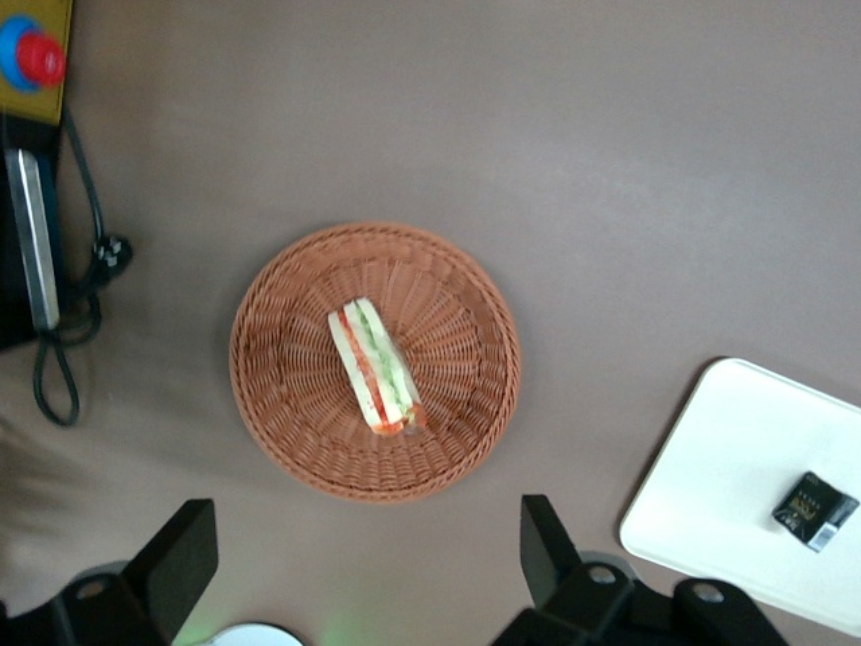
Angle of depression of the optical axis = 78°
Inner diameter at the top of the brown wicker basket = 272 millimetres
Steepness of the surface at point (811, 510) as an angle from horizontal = 81°
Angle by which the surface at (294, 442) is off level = 61°
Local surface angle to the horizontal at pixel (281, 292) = 58°
